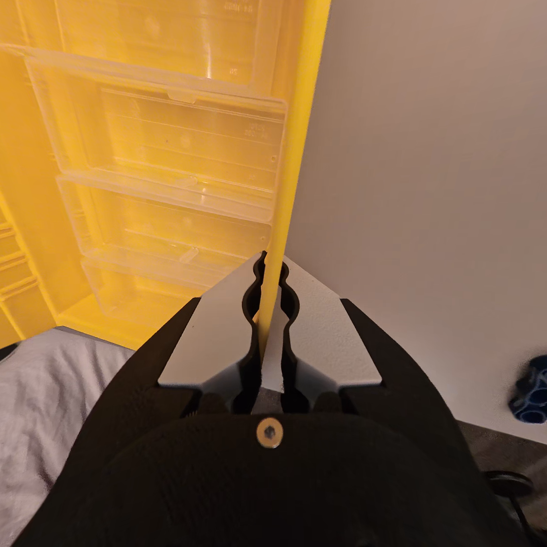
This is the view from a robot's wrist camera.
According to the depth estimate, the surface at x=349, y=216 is 184 mm from the camera.
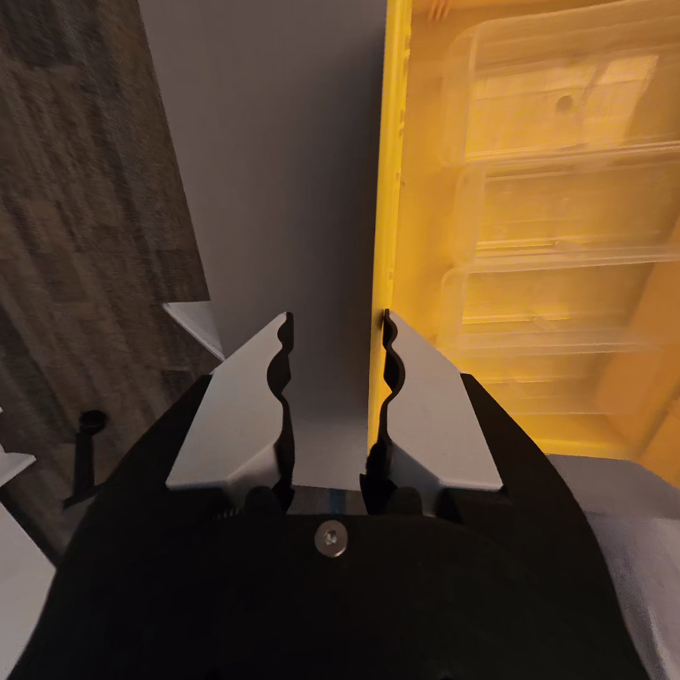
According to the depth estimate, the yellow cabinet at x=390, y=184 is 121 mm from the camera.
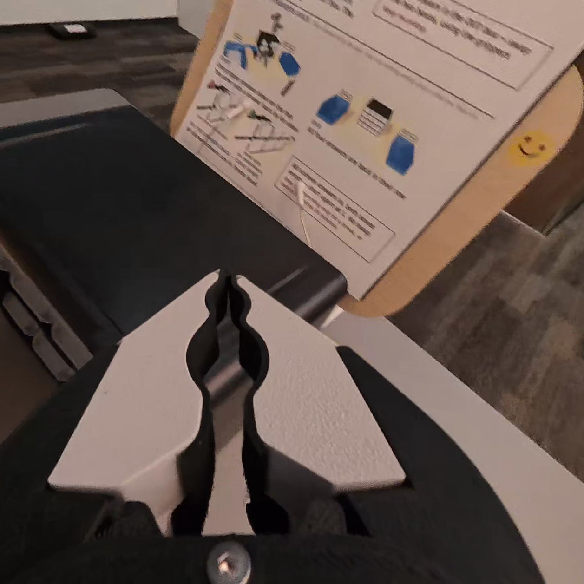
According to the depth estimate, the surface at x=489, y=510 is 65 mm from the camera.
